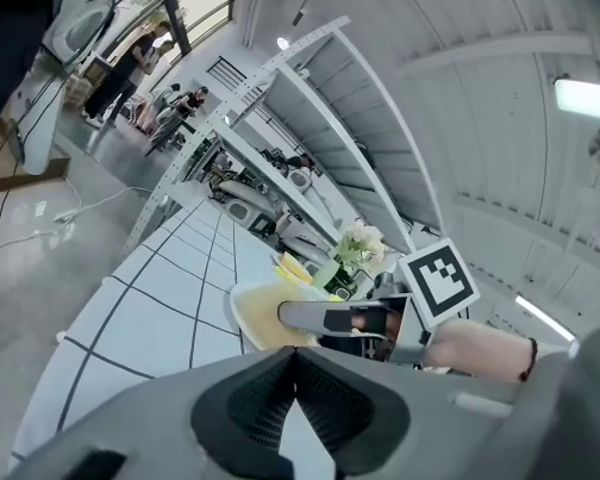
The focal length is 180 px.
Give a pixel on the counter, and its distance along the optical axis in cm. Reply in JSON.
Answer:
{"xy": [139, 315], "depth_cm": 10.3}

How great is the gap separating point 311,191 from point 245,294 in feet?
3.681

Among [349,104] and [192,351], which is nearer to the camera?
[192,351]

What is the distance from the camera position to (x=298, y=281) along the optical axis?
1.599 ft

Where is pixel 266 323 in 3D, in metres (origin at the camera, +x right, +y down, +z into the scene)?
(-0.037, 0.090, 0.179)

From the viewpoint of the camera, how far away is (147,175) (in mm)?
1622

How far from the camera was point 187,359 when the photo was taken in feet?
0.341

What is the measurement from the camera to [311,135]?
1.176m

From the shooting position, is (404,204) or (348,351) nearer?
(348,351)

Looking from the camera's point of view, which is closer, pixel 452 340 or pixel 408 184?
pixel 452 340

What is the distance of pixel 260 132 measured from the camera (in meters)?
5.476

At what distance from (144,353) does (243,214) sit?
98.4 cm

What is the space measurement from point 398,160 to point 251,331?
1.603 metres

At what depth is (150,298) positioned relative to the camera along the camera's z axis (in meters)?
0.123

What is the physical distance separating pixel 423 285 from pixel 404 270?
2.0 cm

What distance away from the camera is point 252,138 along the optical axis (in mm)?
5359

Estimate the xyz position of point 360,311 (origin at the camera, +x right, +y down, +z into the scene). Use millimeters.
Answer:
(55, 64, 152)

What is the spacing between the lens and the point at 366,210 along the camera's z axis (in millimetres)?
1639
